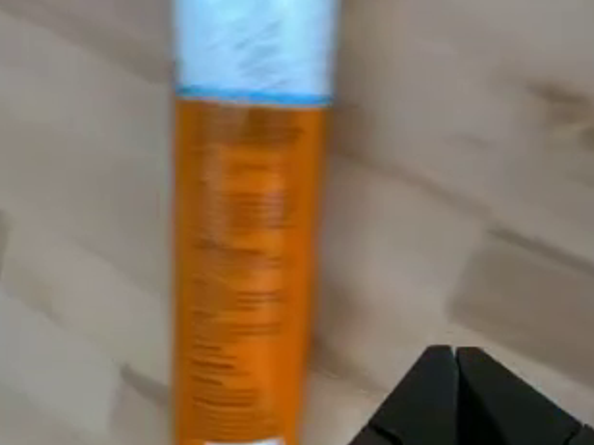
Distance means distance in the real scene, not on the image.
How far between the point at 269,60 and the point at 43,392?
0.21 metres

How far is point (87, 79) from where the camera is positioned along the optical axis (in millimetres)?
263

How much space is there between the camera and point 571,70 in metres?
0.18

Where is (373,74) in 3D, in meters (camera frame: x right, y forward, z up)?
(0.026, 0.212, 0.050)

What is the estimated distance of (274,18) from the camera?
18.1cm

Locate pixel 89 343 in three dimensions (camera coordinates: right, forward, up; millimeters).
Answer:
(-90, 290, -54)

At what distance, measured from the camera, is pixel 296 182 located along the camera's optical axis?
195 millimetres

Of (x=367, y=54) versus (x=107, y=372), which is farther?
(x=107, y=372)

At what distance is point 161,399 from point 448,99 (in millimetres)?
177

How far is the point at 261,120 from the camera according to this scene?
7.35 inches

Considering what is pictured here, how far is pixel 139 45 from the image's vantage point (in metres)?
0.25

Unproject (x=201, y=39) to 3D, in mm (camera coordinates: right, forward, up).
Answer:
(-25, 184, 51)

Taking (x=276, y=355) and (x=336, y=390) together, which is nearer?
(x=276, y=355)

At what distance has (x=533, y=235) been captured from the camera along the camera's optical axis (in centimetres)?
19.8

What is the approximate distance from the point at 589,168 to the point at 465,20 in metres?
0.06

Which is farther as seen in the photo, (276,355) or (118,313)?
(118,313)

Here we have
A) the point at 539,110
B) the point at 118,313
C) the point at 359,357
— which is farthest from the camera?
the point at 118,313

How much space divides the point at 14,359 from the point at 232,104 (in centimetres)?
19.5

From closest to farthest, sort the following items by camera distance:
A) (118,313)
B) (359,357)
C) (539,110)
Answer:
(539,110) → (359,357) → (118,313)

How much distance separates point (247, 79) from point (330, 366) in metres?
0.11

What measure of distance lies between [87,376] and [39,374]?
0.03m

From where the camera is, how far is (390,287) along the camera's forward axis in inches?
8.79

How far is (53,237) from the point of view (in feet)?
0.94
